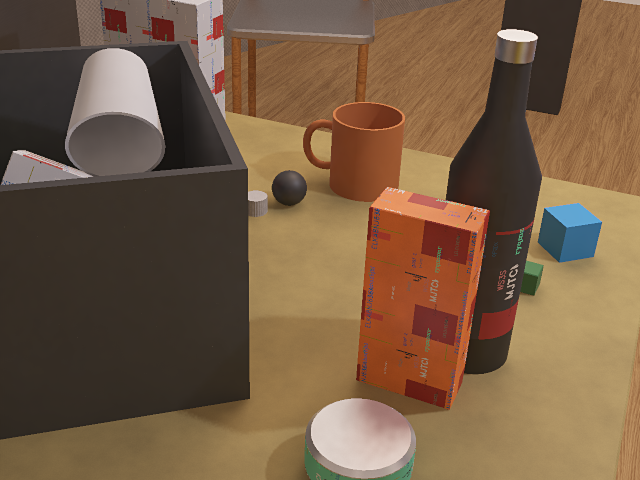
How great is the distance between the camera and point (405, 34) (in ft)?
13.103

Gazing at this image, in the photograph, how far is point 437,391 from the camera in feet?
2.337

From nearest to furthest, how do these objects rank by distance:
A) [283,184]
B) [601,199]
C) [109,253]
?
[109,253], [283,184], [601,199]

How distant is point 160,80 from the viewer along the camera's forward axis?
856mm

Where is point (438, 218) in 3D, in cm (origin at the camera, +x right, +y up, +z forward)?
(9.1, 1.6, 64.2)

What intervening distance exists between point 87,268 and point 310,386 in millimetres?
231

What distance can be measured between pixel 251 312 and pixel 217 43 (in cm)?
38.3

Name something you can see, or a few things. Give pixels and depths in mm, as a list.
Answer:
- mug [361, 149]: 999 mm
- cap [257, 203]: 982 mm

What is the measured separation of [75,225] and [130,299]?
0.076 meters

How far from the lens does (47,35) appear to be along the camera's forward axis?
4.109 feet

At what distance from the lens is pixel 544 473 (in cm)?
65.9

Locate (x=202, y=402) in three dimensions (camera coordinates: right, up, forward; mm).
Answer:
(-99, -137, 707)

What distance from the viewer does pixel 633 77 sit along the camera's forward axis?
3.589m

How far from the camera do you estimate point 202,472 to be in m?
0.646

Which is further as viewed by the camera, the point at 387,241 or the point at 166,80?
the point at 166,80

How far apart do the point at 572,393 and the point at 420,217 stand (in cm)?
23.4

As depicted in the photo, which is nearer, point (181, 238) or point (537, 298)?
point (181, 238)

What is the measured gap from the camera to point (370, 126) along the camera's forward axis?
42.28 inches
